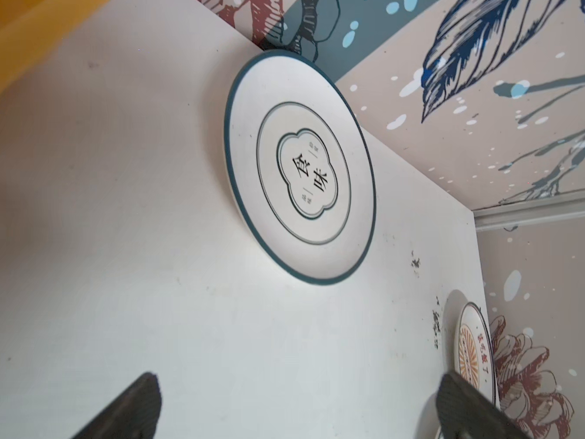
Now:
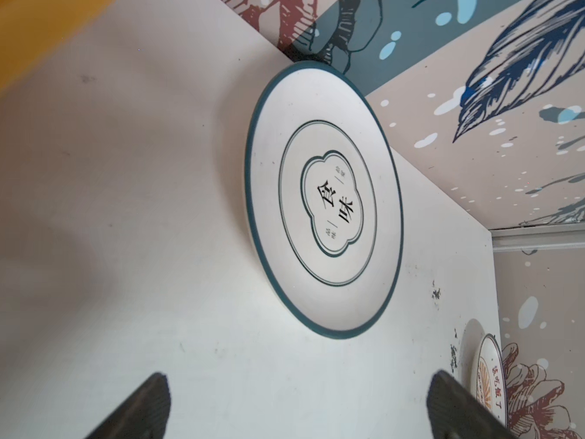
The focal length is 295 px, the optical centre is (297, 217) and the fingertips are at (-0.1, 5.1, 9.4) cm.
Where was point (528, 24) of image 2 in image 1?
[466, 8]
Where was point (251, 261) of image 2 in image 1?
[236, 218]
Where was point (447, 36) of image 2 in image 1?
[399, 23]
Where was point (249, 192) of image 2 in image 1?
[228, 156]
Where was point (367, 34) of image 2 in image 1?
[329, 25]
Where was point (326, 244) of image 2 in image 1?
[303, 208]
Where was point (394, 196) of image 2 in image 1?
[365, 168]
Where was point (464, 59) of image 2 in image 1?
[417, 43]
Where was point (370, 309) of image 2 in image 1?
[347, 264]
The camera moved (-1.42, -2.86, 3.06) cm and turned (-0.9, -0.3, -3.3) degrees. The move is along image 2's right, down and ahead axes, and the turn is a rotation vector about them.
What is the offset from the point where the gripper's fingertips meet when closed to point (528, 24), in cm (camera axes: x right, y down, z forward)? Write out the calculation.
Same point in image 1: (466, 8)
Lens distortion: small
Corrected for the turn = (466, 8) rotated by (0.9, 0.3, 3.3) degrees = (482, 11)
Disparity in x = 482 - 528 = -46 px
Pixels from centre = 482 - 297 = 185 px
Depth = (focal length * move right - pixels from centre * move ahead) / disparity = (295 * (-1.42) - 185 * 3.06) / (-46) = (-418.9 - 566.1) / (-46) = -985 / (-46) = 21.4 cm
Right of the camera: about 16.9 cm
Down from the camera: about -13.1 cm
From the fingertips = (right, down, depth) - fingertips = (16.9, -13.1, 21.4) - (-0.1, 5.1, 9.4) = (17.0, -18.2, 12.0) cm
If I closed now, would that point be between the fingertips? no
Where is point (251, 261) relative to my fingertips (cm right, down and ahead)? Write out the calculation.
Same point in image 1: (236, 218)
Lens distortion: small
Corrected for the turn = (236, 218) rotated by (0.9, 0.3, 3.3) degrees = (238, 210)
Disparity in y = 210 - 261 = -51 px
Pixels from centre = 210 - 217 = -7 px
Depth = (focal length * move down - pixels from centre * move ahead) / disparity = (295 * (-2.86) - (-7) * 3.06) / (-51) = (-843.7 - (-21.42)) / (-51) = -822.28 / (-51) = 16.1 cm
Right of the camera = (x - centre x) * depth / focal length = (251 - 297) * 16.1 / 295 = -2.5 cm
Down from the camera = (y - centre y) * depth / focal length = (261 - 217) * 16.1 / 295 = 2.4 cm
From the fingertips = (right, down, depth) - fingertips = (-2.5, 2.4, 16.1) - (-0.1, 5.1, 9.4) = (-2.4, -2.7, 6.7) cm
If I closed now, would that point be between the fingertips? no
